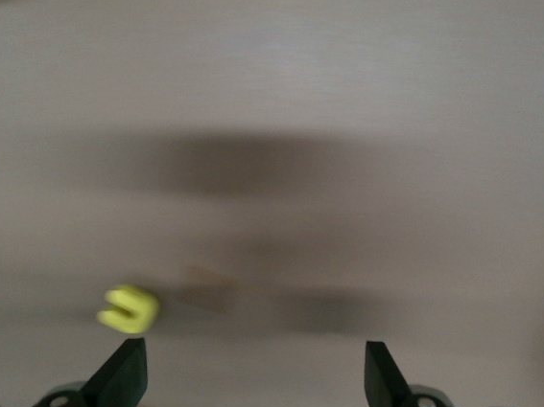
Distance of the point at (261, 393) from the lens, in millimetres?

I'd say 221 millimetres.

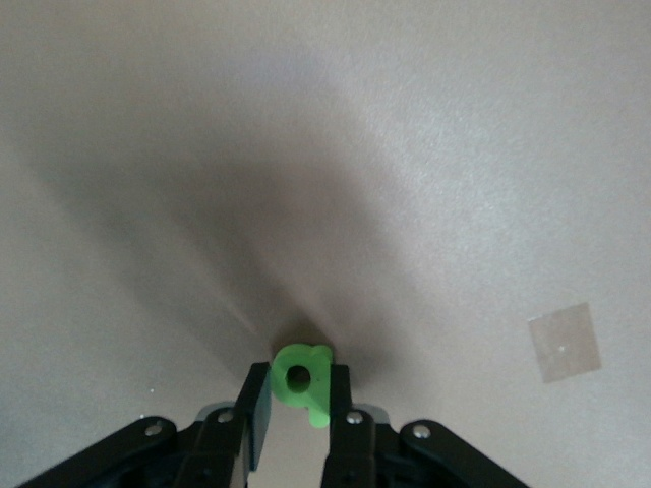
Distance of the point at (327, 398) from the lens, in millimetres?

I'd say 153 millimetres.

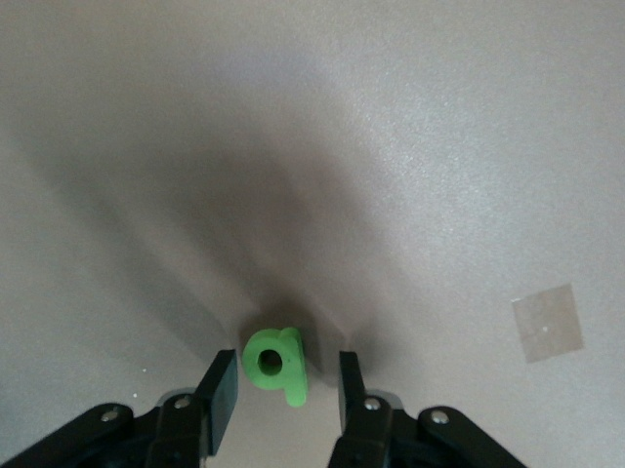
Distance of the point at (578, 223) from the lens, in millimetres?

I'd say 147 millimetres.

